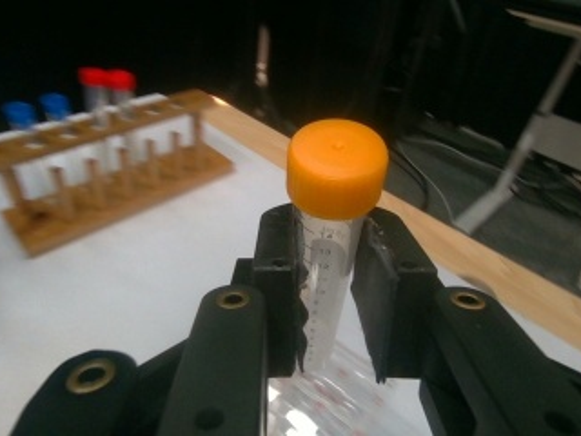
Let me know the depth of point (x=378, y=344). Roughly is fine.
8 cm
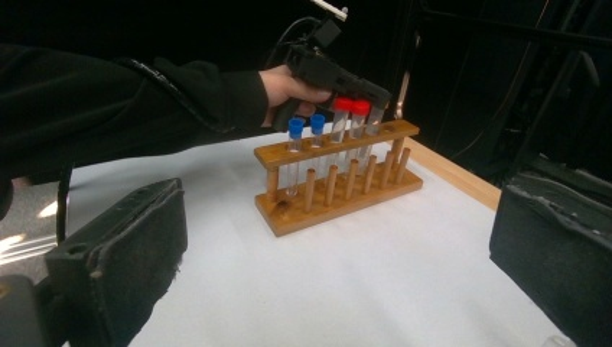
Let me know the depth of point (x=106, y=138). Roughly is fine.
30 cm
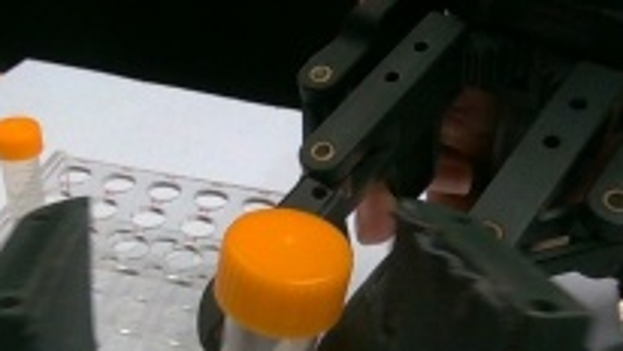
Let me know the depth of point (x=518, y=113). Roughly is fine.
18 cm
